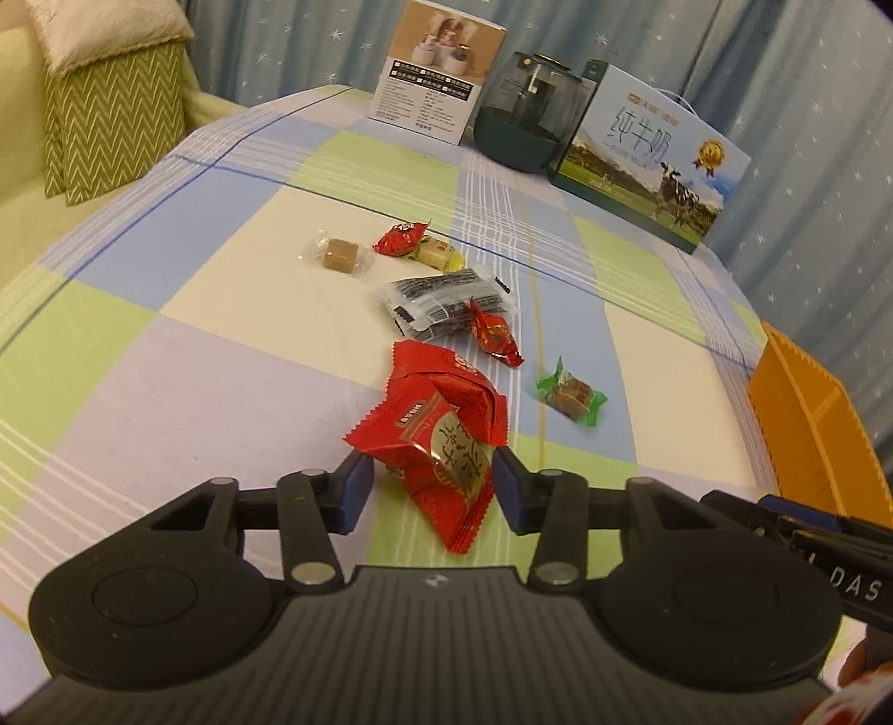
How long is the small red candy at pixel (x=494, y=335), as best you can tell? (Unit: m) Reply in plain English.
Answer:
Approximately 0.040 metres.
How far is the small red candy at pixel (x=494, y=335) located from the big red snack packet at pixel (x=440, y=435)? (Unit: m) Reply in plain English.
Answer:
They're about 0.090 metres apart.
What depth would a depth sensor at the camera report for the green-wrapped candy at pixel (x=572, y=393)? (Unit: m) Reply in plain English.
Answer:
0.236 metres or so.
